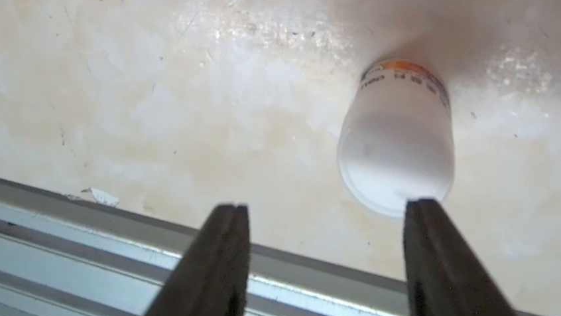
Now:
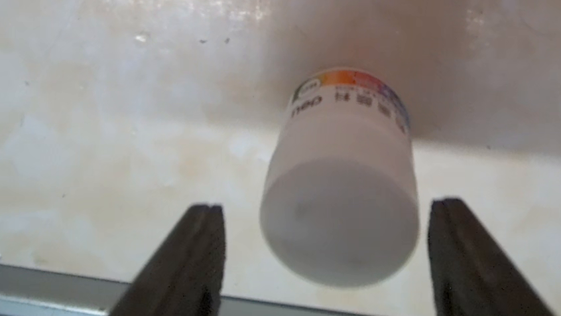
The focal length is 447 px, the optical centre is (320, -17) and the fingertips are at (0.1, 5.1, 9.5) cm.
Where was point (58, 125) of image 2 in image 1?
[179, 93]
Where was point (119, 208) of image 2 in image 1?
[216, 166]
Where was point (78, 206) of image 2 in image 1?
[184, 162]
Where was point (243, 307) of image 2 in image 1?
[303, 267]
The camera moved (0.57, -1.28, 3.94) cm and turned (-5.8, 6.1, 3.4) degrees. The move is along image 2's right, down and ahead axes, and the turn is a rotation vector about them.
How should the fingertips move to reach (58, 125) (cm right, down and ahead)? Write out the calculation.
Same point in image 1: (179, 93)
Lens distortion: small
With the camera's turn undone = (179, 93) rotated by (5.8, -6.1, -3.4) degrees = (134, 59)
Shift in x = 134 - 58 = 76 px
Pixels from centre = 134 - 320 = -186 px
Depth = (focal length * move right - pixels from centre * move ahead) / shift = (447 * 0.57 - (-186) * 3.94) / 76 = (254.79 - (-732.84)) / 76 = 987.63 / 76 = 13.0 cm
Right of the camera ~ -7.7 cm
Down from the camera ~ 3.9 cm
Offset = (right, down, depth) - fingertips = (-7.7, 3.9, 13.0) - (0.1, 5.1, 9.5) = (-7.8, -1.2, 3.5) cm
If I closed now, would that point be between the fingertips? no
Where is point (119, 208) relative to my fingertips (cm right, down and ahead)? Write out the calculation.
Same point in image 1: (216, 166)
Lens distortion: small
With the camera's turn undone = (216, 166) rotated by (5.8, -6.1, -3.4) degrees = (179, 127)
Shift in y = 127 - 208 = -81 px
Pixels from centre = 127 - (-17) = 144 px
Depth = (focal length * move down - pixels from centre * move ahead) / shift = (447 * (-1.28) - 144 * 3.94) / (-81) = (-572.16 - 567.36) / (-81) = -1139.52 / (-81) = 14.1 cm
Right of the camera ~ -6.4 cm
Down from the camera ~ 6.7 cm
Offset = (right, down, depth) - fingertips = (-6.4, 6.7, 14.1) - (0.1, 5.1, 9.5) = (-6.5, 1.6, 4.6) cm
If I closed now, would that point be between the fingertips? no
